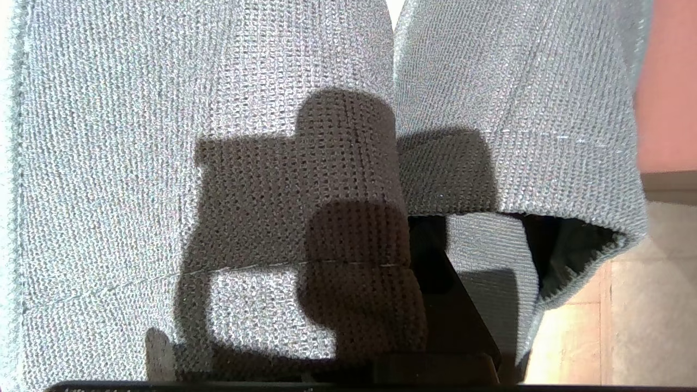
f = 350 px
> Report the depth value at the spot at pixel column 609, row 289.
57.0 cm
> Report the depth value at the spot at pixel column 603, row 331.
56.9 cm
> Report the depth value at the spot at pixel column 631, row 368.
56.9 cm
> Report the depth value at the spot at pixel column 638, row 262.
57.4 cm
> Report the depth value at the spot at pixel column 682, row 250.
57.8 cm
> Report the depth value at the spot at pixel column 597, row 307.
56.9 cm
